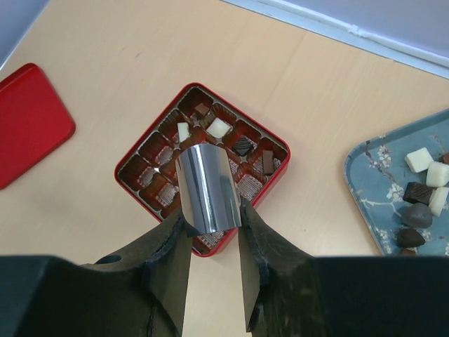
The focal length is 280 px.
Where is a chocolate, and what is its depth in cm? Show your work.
Pixel: (417, 192)
Edges: (415, 203), (421, 184)
Span in the image = √((421 - 415)² + (203 - 184)²) = 20 px
True span ≈ 2.5 cm
Depth = focal length · true span / span in the image = 280 · 2.5 / 20 = 35.0 cm
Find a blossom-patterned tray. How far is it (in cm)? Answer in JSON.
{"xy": [377, 173], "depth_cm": 38.1}
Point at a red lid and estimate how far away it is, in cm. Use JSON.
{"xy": [36, 123], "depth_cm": 49.1}
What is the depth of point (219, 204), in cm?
11.7
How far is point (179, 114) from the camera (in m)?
0.41
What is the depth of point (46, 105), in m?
0.50
